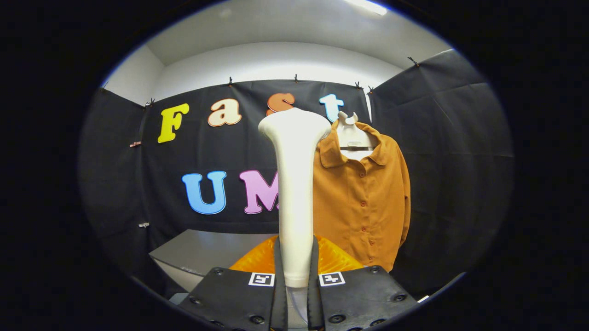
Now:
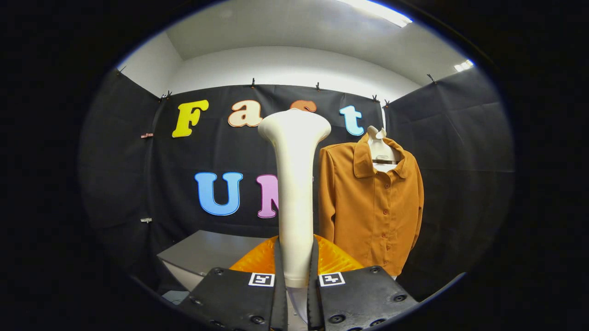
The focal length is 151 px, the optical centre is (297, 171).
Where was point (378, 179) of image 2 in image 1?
[350, 167]
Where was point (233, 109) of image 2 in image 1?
[212, 109]
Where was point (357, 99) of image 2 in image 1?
[338, 87]
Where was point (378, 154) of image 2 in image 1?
[349, 141]
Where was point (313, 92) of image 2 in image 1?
[291, 84]
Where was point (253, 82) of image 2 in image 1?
[230, 80]
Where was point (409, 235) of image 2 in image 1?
[396, 227]
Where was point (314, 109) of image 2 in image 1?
[292, 101]
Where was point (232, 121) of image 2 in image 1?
[212, 121]
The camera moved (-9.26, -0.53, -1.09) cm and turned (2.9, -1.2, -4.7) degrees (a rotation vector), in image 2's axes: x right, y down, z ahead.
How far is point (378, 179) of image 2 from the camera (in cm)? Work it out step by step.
In image 1: (350, 167)
Lens distortion: too large to triangulate
Estimated depth ≈ 43.0 cm
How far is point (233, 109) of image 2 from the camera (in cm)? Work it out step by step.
In image 1: (212, 109)
Lens distortion: too large to triangulate
Estimated depth ≈ 89.5 cm
